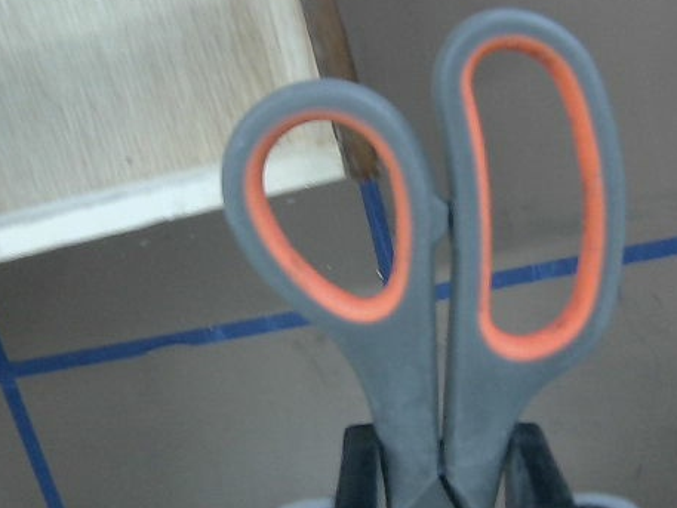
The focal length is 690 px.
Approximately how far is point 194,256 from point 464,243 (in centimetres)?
27.1

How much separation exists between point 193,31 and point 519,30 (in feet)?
0.466

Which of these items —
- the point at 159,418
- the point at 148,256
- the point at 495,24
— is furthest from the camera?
the point at 159,418

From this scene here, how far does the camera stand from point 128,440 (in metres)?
0.429

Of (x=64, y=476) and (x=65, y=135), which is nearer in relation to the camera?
(x=65, y=135)

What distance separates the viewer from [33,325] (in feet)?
1.365

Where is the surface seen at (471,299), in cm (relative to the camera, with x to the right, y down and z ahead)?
(2.8, 1.0, 14.3)

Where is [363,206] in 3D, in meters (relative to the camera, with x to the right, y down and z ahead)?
(0.014, -0.025, 0.369)

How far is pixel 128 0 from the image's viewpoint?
0.788 ft

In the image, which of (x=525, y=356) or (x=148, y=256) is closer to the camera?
(x=525, y=356)

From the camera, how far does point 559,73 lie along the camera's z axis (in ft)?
0.450

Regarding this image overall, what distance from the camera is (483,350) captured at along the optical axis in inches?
5.69

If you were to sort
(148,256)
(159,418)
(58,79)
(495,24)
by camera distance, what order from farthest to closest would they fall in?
(159,418), (148,256), (58,79), (495,24)

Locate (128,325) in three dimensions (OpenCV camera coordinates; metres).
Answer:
(-0.120, 0.041, 0.408)

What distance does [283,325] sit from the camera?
0.395 meters

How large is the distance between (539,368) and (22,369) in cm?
36.4

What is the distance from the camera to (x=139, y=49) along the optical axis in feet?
0.800

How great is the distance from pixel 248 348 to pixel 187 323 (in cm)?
3.7

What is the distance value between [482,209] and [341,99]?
0.119 feet

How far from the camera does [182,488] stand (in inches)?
17.08

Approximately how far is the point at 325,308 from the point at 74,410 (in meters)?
0.335

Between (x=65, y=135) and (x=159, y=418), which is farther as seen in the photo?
(x=159, y=418)

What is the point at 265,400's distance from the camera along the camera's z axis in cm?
41.0
